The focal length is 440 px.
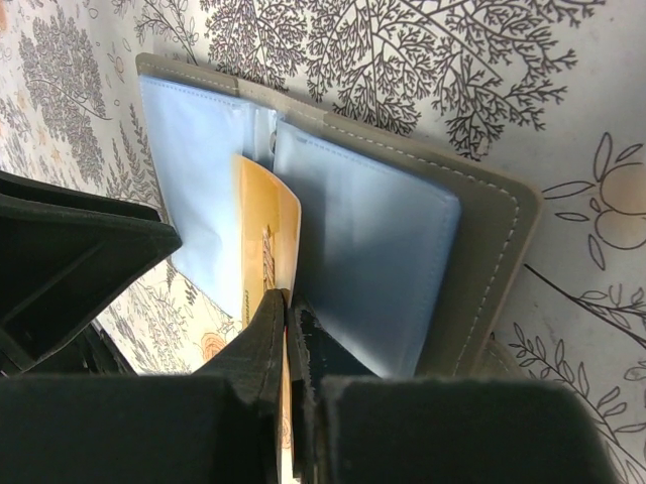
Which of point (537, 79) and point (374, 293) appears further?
point (374, 293)

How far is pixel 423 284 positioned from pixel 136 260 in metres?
0.132

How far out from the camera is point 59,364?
372mm

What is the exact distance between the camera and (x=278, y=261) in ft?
0.476

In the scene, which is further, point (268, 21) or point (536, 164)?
point (268, 21)

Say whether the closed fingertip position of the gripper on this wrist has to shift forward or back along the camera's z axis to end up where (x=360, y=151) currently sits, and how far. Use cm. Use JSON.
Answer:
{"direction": "back", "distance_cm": 3.0}

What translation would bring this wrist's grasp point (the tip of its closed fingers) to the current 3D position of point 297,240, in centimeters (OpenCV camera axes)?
(0.4, -2.0, -1.4)

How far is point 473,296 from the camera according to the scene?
0.355ft

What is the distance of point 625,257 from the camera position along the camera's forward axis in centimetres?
8.6

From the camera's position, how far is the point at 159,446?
0.030 m

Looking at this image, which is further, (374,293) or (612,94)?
(374,293)

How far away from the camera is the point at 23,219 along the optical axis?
0.149 m

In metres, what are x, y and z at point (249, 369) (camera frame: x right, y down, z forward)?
(-0.014, 0.024, 0.080)

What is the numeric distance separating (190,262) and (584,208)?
161mm

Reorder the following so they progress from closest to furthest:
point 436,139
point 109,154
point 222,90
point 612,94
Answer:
point 612,94 < point 436,139 < point 222,90 < point 109,154

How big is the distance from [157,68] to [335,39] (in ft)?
0.319

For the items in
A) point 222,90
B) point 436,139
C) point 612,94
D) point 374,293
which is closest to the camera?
point 612,94

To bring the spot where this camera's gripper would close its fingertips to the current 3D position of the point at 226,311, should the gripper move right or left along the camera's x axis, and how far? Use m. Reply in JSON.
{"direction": "left", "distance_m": 0.032}

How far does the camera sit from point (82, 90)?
0.247 meters

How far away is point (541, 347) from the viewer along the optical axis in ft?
0.337

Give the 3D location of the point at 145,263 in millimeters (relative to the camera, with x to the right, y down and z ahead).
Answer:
(-80, 10, 192)

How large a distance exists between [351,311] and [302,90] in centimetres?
6.8

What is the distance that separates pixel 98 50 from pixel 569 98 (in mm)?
221

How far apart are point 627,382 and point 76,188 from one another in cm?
33.6

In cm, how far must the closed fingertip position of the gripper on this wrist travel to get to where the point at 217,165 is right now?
5.8

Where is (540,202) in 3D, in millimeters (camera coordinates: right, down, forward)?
(44, -8, 92)

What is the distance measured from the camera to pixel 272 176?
0.140 m
